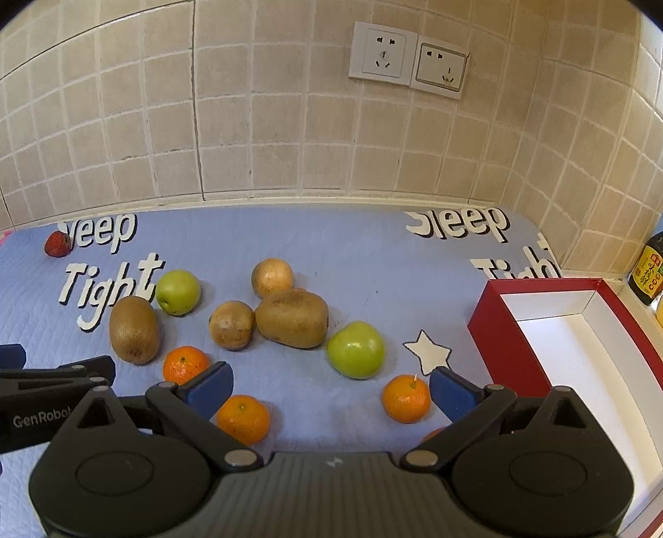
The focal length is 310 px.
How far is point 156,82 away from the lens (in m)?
0.291

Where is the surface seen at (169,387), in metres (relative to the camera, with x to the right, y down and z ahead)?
(-0.051, 0.030, 0.083)

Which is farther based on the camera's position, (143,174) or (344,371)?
(143,174)

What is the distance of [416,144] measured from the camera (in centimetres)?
41.8

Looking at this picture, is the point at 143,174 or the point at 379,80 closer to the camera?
the point at 379,80

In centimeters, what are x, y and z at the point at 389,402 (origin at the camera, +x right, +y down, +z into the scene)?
(4.3, 8.6, 23.1)

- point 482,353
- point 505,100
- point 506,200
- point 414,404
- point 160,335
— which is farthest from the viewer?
point 506,200

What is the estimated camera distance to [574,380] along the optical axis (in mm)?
263

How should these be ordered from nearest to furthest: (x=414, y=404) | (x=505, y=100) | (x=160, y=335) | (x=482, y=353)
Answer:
(x=414, y=404)
(x=160, y=335)
(x=482, y=353)
(x=505, y=100)

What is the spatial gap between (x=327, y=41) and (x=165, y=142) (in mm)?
260

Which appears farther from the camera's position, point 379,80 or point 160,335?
point 379,80

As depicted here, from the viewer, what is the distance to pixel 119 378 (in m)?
0.229

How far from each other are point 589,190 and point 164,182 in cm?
61.1

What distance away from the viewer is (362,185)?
0.458m

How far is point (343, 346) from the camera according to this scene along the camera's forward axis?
253mm

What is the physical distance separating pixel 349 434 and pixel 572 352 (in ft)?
0.960

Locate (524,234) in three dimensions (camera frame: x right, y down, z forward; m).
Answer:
(0.294, -0.089, 0.410)

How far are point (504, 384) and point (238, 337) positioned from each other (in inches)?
9.70

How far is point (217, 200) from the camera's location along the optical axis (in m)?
0.436

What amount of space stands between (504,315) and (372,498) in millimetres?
255

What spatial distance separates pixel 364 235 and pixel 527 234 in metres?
0.259

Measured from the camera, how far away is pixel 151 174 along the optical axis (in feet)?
1.254

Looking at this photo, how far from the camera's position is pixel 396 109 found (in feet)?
1.236
